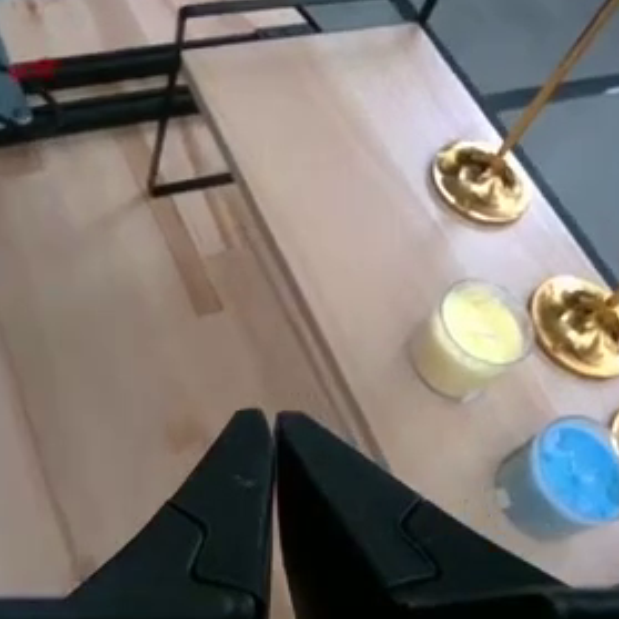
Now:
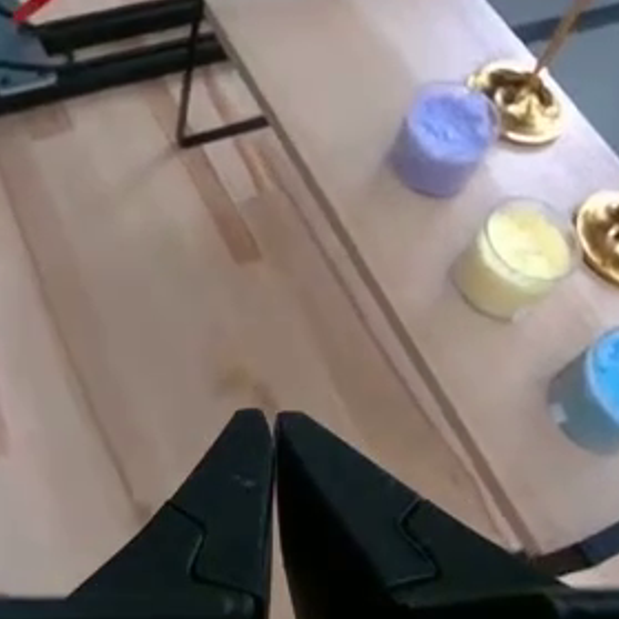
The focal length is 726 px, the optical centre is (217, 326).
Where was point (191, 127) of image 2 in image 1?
[163, 177]
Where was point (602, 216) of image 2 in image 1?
[557, 300]
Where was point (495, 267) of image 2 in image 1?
[448, 348]
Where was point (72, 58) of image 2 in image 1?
[48, 100]
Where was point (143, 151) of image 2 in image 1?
[112, 197]
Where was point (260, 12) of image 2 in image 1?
[236, 72]
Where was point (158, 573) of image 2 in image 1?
on the gripper
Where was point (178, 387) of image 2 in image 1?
[129, 439]
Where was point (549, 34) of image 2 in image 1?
[525, 102]
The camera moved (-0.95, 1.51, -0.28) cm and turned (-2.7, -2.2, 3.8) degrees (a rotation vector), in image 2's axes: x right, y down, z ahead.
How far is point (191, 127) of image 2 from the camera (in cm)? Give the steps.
Same point in image 1: (163, 177)
Lens distortion: small
With the camera's turn undone = (163, 177) rotated by (2.7, 2.2, -3.8) degrees = (180, 144)
Disparity in y = 144 - 127 = 17 px
Pixels from centre = 144 - 326 = -182 px
Depth = (focal length * move down - pixels from centre * move ahead) / disparity = (726 * 1.51 - (-182) * (-0.28)) / 17 = (1096.26 - 50.96) / 17 = 1045.3 / 17 = 61.5 cm
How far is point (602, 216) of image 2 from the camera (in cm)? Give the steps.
Same point in image 1: (557, 300)
Lens distortion: small
With the camera's turn undone = (557, 300) rotated by (2.7, 2.2, -3.8) degrees = (589, 241)
Disparity in y = 241 - 216 = 25 px
Pixels from centre = 241 - 326 = -85 px
Depth = (focal length * move down - pixels from centre * move ahead) / disparity = (726 * 1.51 - (-85) * (-0.28)) / 25 = (1096.26 - 23.8) / 25 = 1072.46 / 25 = 42.9 cm
